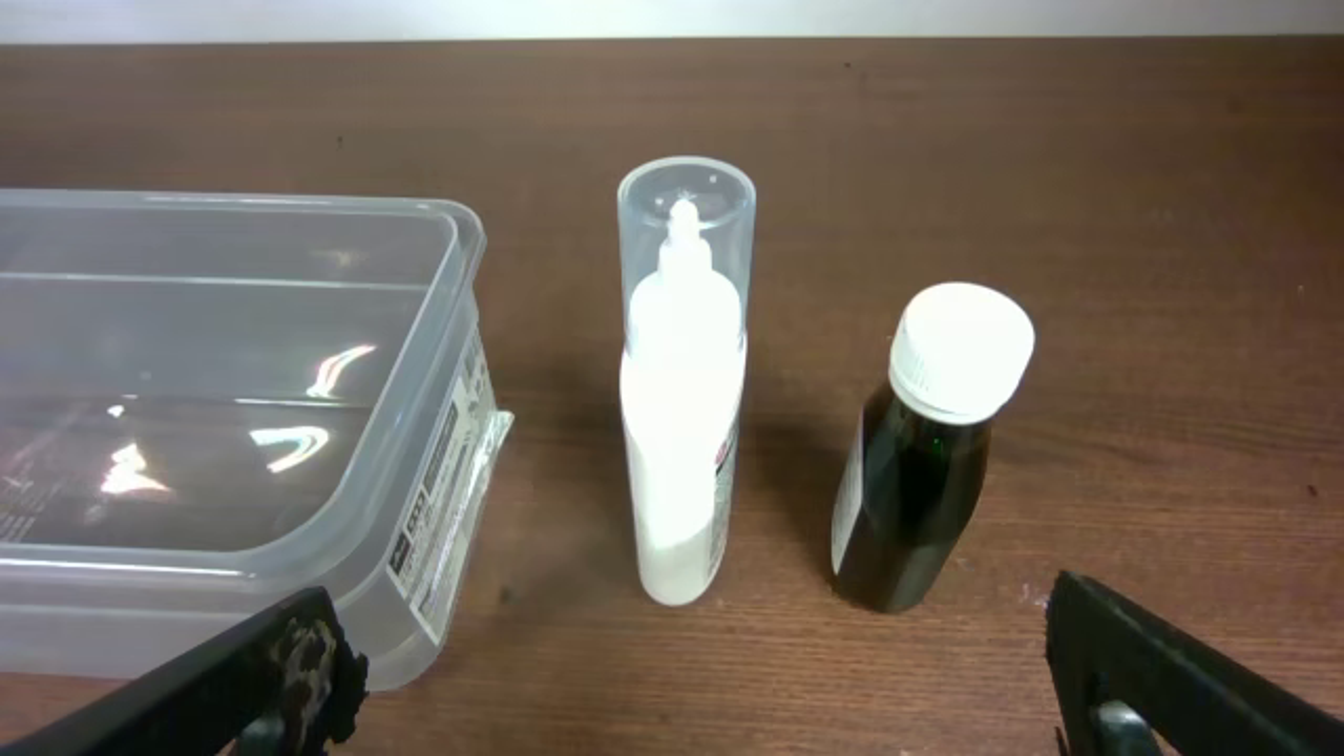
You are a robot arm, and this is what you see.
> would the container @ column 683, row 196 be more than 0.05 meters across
no
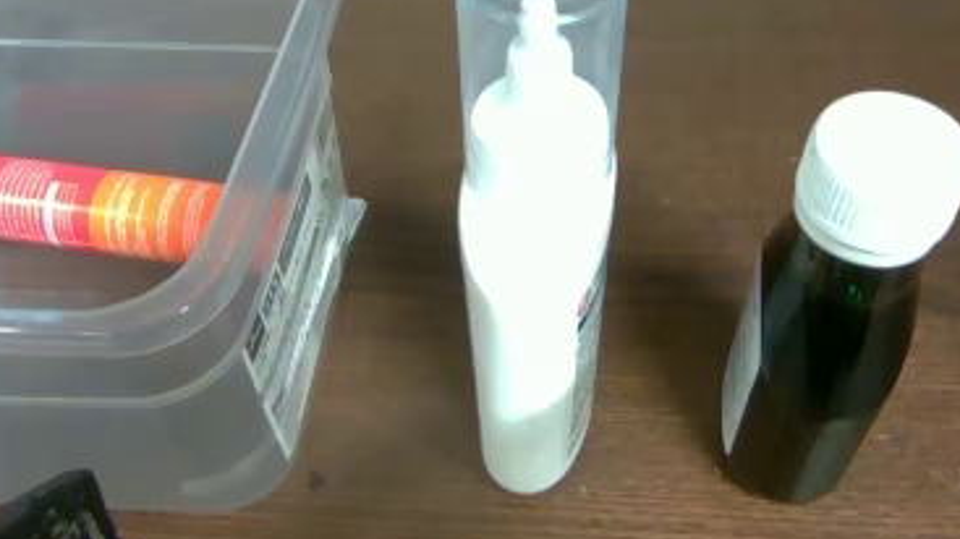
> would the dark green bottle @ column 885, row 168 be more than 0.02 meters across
yes
